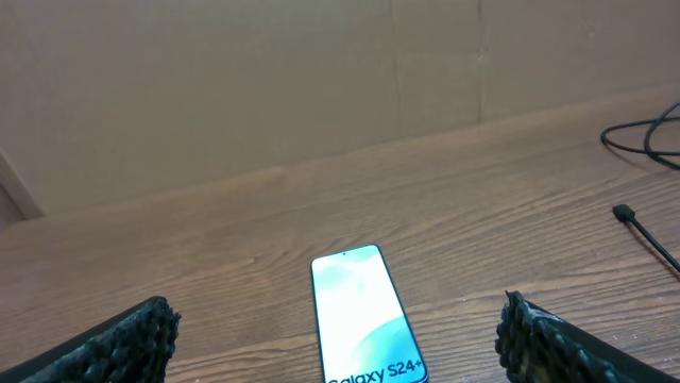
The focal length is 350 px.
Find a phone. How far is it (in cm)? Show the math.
Location: (367, 338)
Endpoints: (317, 324), (404, 312)
Apparent size = √((404 - 317)² + (324 - 312)²) = 88 px
Actual size ≈ 7.4 cm
Distance = focal length × actual size / apparent size = 350 × 7.4 / 88 = 29.4 cm
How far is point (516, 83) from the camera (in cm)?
60.9
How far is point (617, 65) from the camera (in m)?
0.615
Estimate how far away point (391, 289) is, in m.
0.311
